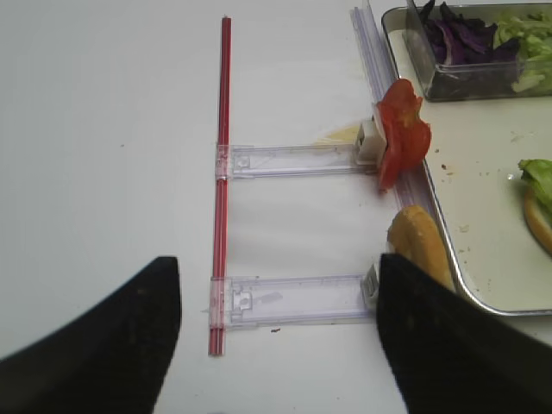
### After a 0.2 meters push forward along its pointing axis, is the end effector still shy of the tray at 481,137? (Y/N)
Y

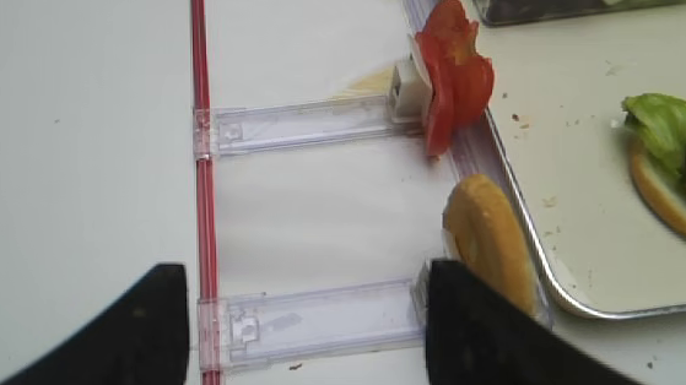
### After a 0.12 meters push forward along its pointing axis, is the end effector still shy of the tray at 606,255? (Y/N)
Y

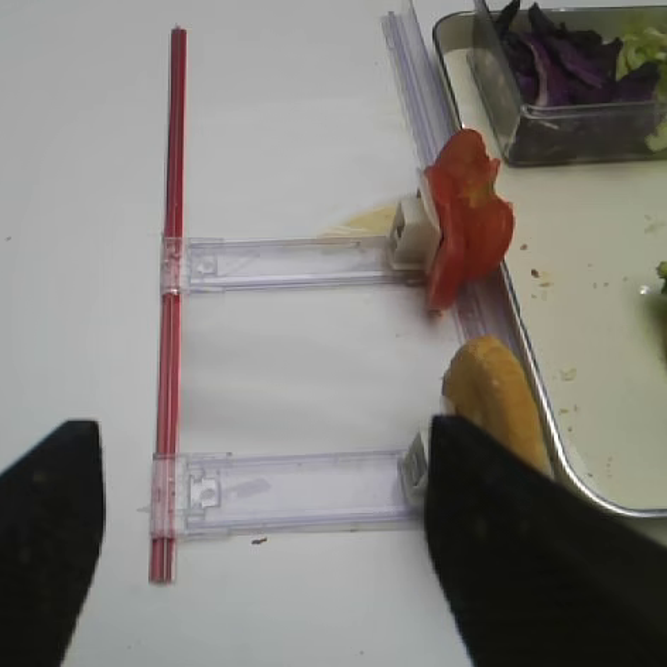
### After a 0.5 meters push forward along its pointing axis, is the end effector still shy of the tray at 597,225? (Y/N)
N

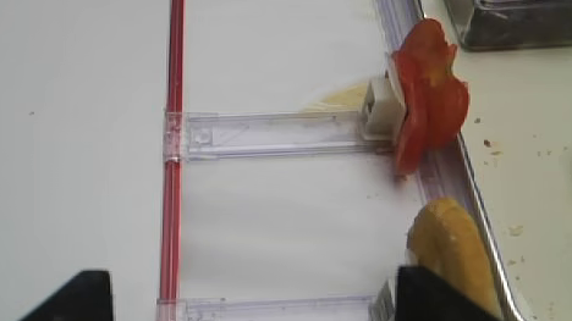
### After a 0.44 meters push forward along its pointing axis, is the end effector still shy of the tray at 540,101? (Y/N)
N

